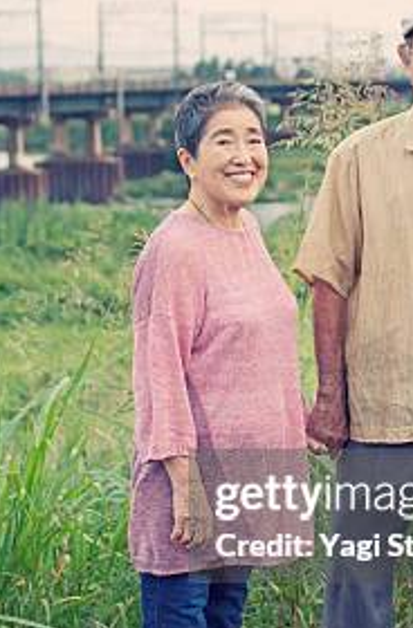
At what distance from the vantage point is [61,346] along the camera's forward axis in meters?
6.66

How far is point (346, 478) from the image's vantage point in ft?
13.4

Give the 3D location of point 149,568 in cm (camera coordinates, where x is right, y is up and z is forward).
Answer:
(-11, -50, 376)

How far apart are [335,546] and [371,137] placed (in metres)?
0.87

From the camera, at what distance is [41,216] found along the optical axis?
5736 centimetres

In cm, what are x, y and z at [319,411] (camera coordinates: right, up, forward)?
(24, -21, 408)

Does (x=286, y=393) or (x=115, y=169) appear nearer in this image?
(x=286, y=393)

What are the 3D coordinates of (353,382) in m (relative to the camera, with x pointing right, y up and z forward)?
(0.31, -0.14, 4.05)

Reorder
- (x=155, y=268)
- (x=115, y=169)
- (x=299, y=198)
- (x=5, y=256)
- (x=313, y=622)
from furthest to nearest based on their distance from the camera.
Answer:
(x=115, y=169), (x=5, y=256), (x=299, y=198), (x=313, y=622), (x=155, y=268)

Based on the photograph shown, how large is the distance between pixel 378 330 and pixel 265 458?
40 cm

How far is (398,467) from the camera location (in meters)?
4.05

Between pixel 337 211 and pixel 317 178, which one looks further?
pixel 317 178

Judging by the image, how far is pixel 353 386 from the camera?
4.05m

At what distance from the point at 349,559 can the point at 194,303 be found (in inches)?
29.4

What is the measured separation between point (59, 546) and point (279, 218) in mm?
2121

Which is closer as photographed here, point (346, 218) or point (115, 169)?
point (346, 218)

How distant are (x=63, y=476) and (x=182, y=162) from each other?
116cm

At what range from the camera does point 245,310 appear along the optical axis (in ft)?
12.2

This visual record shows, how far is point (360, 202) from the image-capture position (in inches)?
158

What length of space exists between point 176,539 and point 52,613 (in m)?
0.84

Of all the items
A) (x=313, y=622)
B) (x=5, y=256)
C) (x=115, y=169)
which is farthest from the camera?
(x=115, y=169)

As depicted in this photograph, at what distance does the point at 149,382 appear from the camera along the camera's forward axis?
3.70 meters

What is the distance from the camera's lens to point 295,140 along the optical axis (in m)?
5.48
